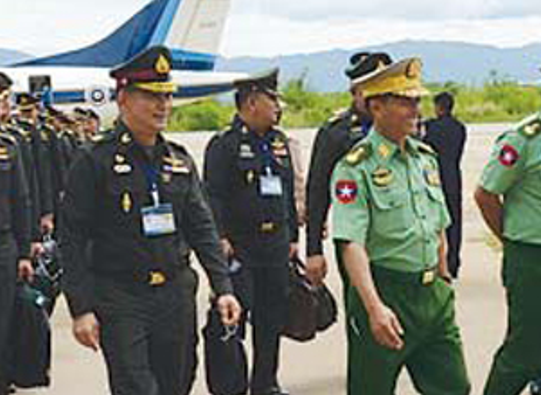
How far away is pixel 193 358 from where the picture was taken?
16.1ft

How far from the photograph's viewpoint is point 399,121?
487cm

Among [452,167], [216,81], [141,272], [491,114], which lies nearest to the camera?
[141,272]

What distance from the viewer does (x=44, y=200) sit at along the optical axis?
9372mm

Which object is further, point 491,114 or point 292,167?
point 491,114

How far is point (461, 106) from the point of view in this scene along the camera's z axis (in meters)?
61.0

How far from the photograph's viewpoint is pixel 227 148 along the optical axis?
729cm

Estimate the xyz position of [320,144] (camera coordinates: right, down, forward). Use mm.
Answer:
(275, -292, 6817)

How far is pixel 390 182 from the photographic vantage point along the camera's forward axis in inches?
193

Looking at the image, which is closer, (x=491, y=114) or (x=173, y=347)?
(x=173, y=347)

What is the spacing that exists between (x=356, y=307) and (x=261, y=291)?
2487 millimetres

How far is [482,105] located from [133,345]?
2349 inches

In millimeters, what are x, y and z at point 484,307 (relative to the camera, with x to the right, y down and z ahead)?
(1866, 969, 10954)

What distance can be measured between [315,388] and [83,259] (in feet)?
11.1

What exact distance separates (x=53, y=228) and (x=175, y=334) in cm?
538

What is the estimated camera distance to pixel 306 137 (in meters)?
42.0

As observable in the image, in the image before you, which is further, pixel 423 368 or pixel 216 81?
pixel 216 81

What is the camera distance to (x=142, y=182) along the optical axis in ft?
15.6

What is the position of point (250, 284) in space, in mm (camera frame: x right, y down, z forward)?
(-118, 516, 7279)

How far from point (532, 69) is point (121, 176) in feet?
7.82

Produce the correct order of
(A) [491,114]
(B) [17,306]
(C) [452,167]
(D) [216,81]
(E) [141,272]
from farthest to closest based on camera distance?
1. (A) [491,114]
2. (D) [216,81]
3. (C) [452,167]
4. (B) [17,306]
5. (E) [141,272]

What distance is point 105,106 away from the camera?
90.8ft

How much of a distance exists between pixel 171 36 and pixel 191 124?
81.8 feet
